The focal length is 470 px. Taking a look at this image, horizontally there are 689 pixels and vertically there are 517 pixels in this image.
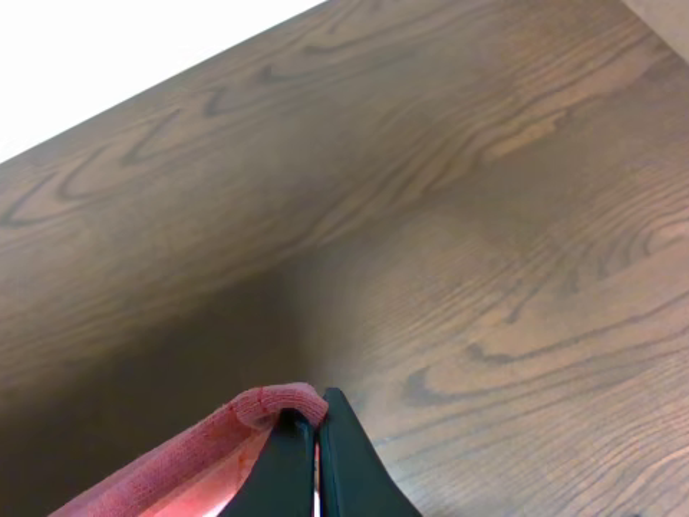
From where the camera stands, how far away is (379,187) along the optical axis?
0.580 metres

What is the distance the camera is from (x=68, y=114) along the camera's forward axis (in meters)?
0.631

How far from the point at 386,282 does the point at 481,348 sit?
12.4 cm

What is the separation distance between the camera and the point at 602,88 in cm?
58.7

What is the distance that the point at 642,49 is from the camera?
59.9 centimetres

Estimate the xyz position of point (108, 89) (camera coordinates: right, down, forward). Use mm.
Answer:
(-330, -235, 624)

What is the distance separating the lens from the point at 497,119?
591mm

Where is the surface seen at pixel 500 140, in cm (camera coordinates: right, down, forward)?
(18.9, -14.5, 58.2)

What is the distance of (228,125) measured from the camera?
636 mm

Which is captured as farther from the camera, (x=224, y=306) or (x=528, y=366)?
(x=224, y=306)

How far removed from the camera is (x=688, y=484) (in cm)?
44.7

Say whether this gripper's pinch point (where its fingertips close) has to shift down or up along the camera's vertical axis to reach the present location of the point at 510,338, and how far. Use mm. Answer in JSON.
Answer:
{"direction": "down", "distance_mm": 50}

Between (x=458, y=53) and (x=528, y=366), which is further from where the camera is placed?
(x=458, y=53)

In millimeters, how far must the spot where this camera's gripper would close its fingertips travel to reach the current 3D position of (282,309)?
455

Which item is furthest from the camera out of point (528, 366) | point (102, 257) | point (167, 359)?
point (102, 257)

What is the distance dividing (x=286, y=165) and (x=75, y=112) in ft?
1.049

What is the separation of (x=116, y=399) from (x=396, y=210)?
40.1cm

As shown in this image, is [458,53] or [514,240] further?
[458,53]

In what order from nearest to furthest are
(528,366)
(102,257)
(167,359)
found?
(528,366), (167,359), (102,257)

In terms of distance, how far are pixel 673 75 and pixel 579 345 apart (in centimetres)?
35.6

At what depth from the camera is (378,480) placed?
0.200 ft

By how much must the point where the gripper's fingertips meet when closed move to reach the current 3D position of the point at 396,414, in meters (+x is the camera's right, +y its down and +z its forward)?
(0.061, 0.129, 0.399)

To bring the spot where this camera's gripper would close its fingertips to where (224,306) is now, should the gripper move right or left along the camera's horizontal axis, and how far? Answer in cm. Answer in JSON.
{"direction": "left", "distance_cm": 13.8}

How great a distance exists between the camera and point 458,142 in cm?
58.7

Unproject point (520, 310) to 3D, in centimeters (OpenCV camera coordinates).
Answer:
(18.8, 5.6, 51.4)

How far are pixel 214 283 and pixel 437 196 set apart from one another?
0.290 metres

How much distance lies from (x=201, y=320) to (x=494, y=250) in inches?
13.81
